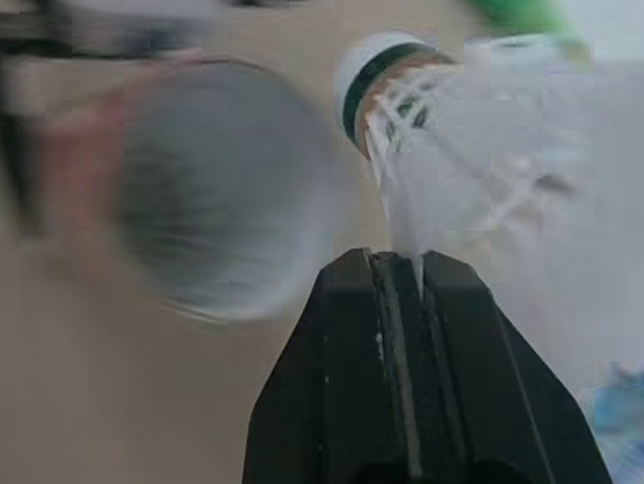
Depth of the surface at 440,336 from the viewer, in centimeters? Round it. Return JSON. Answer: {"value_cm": 7}
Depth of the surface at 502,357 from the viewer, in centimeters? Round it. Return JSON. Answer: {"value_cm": 7}
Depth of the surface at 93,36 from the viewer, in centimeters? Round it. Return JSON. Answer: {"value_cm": 18}
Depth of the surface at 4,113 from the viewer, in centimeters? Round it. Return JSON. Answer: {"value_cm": 23}
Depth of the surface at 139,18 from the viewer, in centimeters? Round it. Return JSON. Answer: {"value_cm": 18}
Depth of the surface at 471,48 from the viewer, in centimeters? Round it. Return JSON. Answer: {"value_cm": 56}
